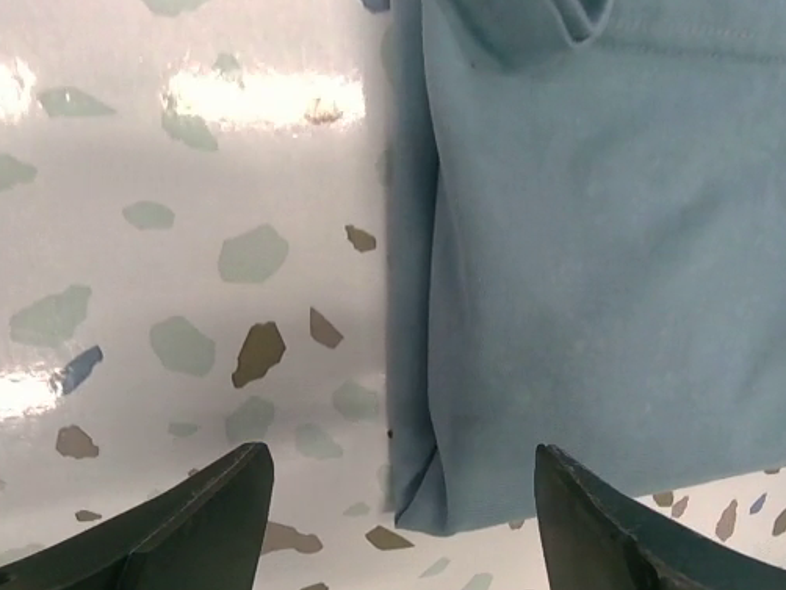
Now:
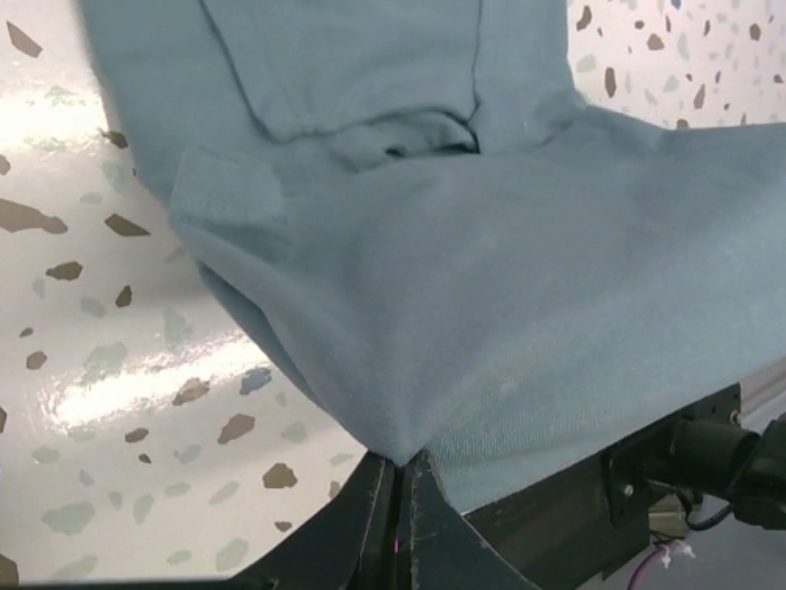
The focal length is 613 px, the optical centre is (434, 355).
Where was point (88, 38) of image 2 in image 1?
[400, 319]
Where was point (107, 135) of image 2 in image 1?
[386, 434]
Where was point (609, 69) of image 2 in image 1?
out of view
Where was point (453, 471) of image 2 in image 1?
moved
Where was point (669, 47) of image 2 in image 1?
out of view
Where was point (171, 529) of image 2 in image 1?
out of view
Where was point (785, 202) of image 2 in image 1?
out of view
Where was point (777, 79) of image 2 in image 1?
out of view
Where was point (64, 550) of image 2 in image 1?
out of view
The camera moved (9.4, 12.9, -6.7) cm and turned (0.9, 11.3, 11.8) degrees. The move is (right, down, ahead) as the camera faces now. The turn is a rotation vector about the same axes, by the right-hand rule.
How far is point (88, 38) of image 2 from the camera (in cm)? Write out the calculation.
In image 1: (400, 319)
Lens distortion: small
Corrected for the turn = (400, 319) rotated by (-0.9, -11.3, -11.8) degrees = (271, 348)
Shift in y = 348 - 38 = 310 px
Pixels from centre = 348 - 355 = -7 px
Depth = (focal length * move down - pixels from centre * move ahead) / shift = (613 * 12.9 - (-7) * (-6.7)) / 310 = (7907.7 - 46.9) / 310 = 7860.8 / 310 = 25.4 cm
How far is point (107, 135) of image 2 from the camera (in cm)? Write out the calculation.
In image 1: (386, 434)
Lens distortion: small
Corrected for the turn = (386, 434) rotated by (-0.9, -11.3, -11.8) degrees = (281, 468)
Shift in y = 468 - 135 = 333 px
Pixels from centre = 468 - 355 = 113 px
Depth = (focal length * move down - pixels from centre * move ahead) / shift = (613 * 12.9 - 113 * (-6.7)) / 333 = (7907.7 - (-757.1)) / 333 = 8664.8 / 333 = 26.0 cm
